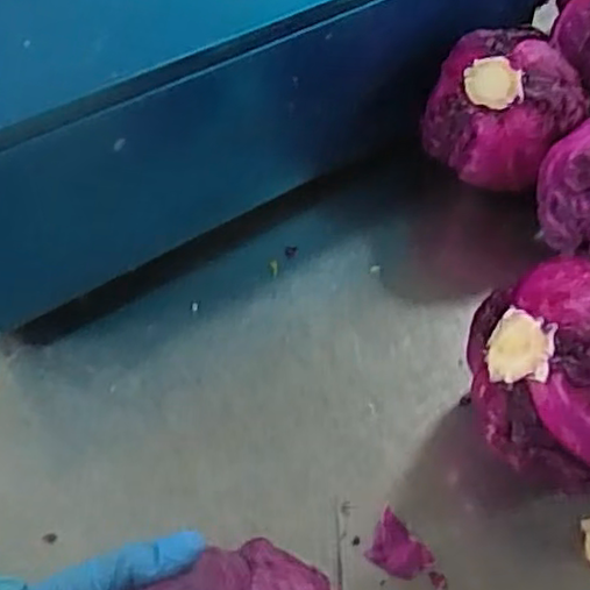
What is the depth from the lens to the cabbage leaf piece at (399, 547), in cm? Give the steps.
Opposite edges: (380, 515), (431, 568)
Actual size across the view ≈ 4.1 cm
Size in pixels = sqrt((431 - 380)^2 + (568 - 515)^2) = 74 px
Focal length ≈ 790 px
Depth = focal length * actual size / size in pixels = 790 * 4.1 / 74 = 43.8 cm
